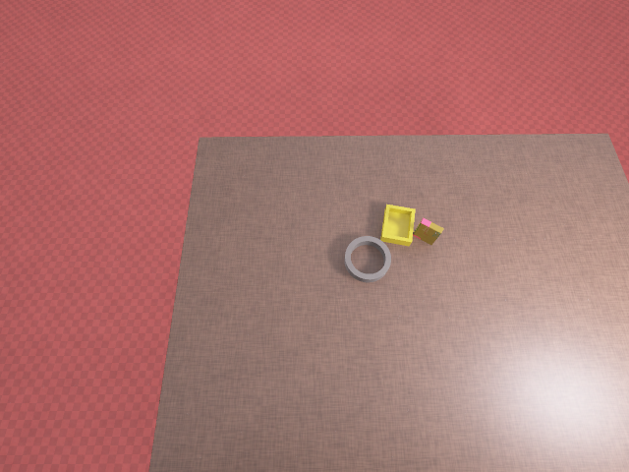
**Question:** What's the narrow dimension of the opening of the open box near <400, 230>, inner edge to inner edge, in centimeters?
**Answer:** ~5.0 cm

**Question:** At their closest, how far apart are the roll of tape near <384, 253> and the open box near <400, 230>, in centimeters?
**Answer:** ~0.8 cm

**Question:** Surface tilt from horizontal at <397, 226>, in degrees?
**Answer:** ~0°

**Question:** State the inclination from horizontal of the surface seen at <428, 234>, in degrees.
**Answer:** ~90°

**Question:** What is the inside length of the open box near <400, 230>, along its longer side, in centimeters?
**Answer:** ~6.8 cm

